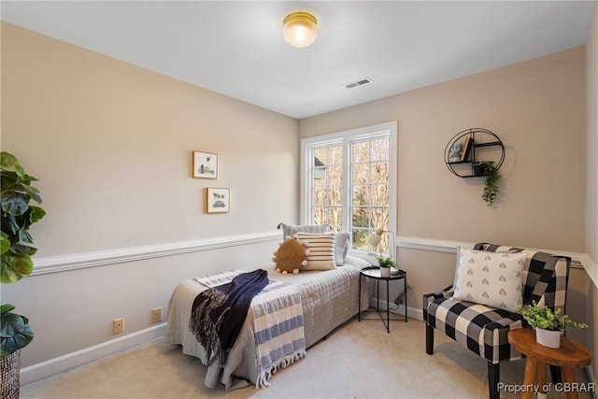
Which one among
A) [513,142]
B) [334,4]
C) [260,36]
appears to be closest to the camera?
[334,4]

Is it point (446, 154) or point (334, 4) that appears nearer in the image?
point (334, 4)

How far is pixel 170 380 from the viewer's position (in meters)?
1.98

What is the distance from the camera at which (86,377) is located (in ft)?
6.62

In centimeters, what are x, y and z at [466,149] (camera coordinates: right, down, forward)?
(158, -47, 259)

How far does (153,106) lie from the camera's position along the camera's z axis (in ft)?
8.58

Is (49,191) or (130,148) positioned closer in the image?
(49,191)

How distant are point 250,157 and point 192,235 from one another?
1.20 metres

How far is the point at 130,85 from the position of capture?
8.08 feet

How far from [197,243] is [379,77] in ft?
8.21

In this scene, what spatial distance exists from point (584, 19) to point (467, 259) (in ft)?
5.96

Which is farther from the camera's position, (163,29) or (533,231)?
(533,231)

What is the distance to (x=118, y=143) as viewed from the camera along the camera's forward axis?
2.41 meters

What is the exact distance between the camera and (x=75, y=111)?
2.19 metres

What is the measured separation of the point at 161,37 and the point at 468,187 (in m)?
2.97

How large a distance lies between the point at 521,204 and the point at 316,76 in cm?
219

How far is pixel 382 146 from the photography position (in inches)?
134

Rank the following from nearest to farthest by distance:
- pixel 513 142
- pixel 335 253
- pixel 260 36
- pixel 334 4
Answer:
1. pixel 334 4
2. pixel 260 36
3. pixel 513 142
4. pixel 335 253

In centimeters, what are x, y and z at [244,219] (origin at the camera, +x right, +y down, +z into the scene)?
(-68, 24, 341)

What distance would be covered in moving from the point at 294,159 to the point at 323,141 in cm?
52

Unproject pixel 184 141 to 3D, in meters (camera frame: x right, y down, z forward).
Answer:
(-1.18, -0.60, 2.84)

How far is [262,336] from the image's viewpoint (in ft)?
6.45

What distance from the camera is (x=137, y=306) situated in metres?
2.48
